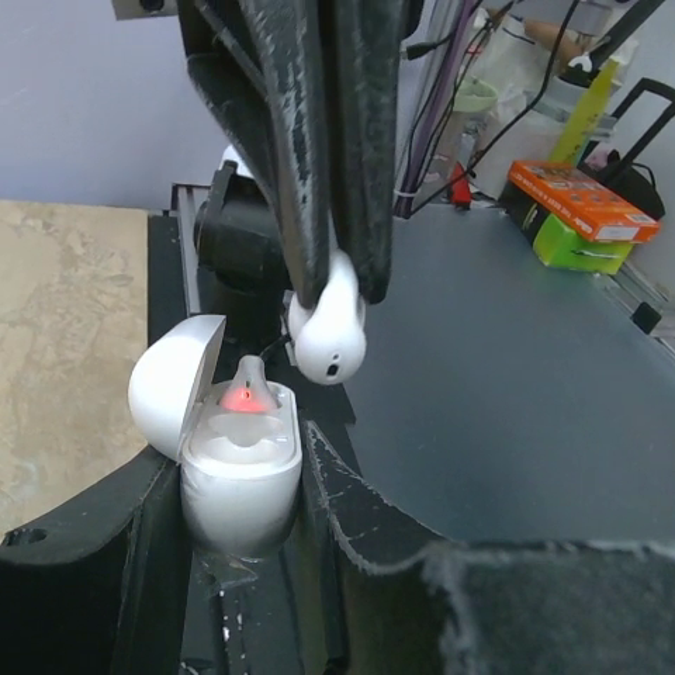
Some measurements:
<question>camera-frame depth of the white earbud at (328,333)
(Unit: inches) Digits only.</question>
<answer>3.7</answer>
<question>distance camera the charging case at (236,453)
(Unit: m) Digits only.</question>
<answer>0.105</answer>
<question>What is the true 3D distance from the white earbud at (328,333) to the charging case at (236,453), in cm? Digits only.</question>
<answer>3.0</answer>
